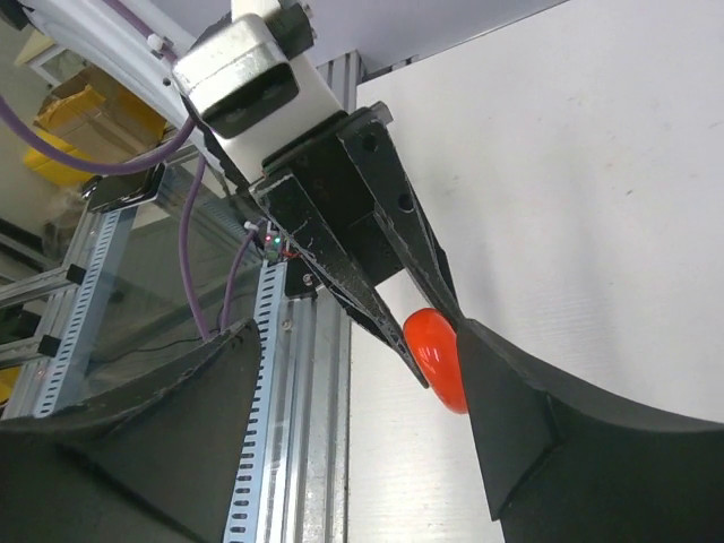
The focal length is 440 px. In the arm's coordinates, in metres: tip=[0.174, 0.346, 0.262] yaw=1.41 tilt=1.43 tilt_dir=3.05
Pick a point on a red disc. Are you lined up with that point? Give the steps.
Red disc: pixel (431, 336)
Where the gripper would land if lowered vertically: (415, 374)
Gap right in the image ≈ 0.011 m
Gap up in the image ≈ 0.014 m
Image right, in the arm's axes = (cos(yaw), sin(yaw)) = (cos(1.41), sin(1.41)) = (0.160, 0.987)
Image up, in the arm's axes = (-sin(yaw), cos(yaw)) = (-0.987, 0.160)
Move = gap right × image right + gap up × image up = 0.011 × (0.160, 0.987) + 0.014 × (-0.987, 0.160) = (-0.012, 0.013) m
New position = tip + move = (0.174, 0.346) + (-0.012, 0.013) = (0.162, 0.359) m
Distance to move = √((-0.012)² + 0.013²) = 0.018 m
Lined up (within 0.02 m)? 0.018 < 0.02, so yes
